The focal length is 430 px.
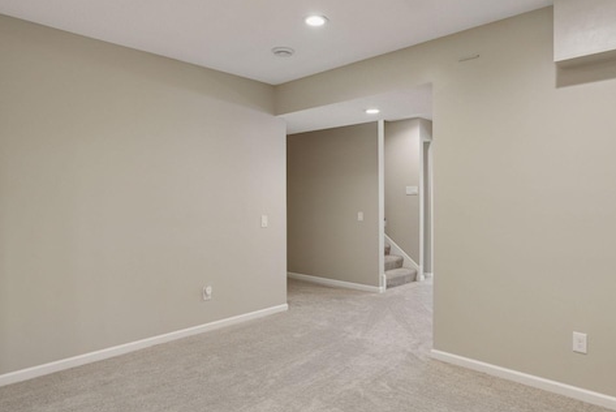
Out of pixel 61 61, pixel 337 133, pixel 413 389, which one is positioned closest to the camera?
pixel 413 389

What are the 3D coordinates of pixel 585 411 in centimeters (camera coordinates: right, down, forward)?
(165, 122, 244)

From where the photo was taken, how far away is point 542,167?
2751mm

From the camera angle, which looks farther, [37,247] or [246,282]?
[246,282]

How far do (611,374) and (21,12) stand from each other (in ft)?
14.6

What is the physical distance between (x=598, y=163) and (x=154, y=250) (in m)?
3.46

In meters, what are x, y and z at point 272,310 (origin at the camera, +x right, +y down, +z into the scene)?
(-0.38, 1.17, 4.79)

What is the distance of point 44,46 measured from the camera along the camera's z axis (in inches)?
127

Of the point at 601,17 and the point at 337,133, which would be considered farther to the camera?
the point at 337,133

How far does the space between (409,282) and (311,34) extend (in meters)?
4.21

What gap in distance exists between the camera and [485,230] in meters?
3.04

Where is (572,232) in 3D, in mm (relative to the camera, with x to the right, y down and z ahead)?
(1695, 171, 2626)

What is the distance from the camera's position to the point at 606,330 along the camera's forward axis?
2.49 m

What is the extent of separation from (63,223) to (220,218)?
4.57ft

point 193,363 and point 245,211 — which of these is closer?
point 193,363

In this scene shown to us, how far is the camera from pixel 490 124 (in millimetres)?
3009

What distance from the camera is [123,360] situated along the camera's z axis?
3.47 m

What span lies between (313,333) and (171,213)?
173 cm

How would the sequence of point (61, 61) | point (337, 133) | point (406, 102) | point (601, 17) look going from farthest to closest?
point (337, 133), point (406, 102), point (61, 61), point (601, 17)

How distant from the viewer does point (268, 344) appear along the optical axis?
375 cm

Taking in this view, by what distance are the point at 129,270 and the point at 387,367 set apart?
225 centimetres

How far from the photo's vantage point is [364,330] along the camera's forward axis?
13.5 ft

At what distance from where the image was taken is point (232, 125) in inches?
174
